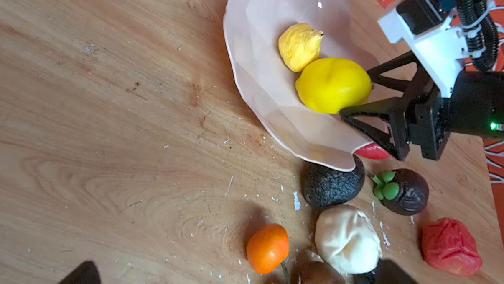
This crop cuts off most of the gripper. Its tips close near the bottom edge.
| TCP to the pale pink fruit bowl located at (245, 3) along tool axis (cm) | 28.0 |
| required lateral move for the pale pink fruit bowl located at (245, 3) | right |
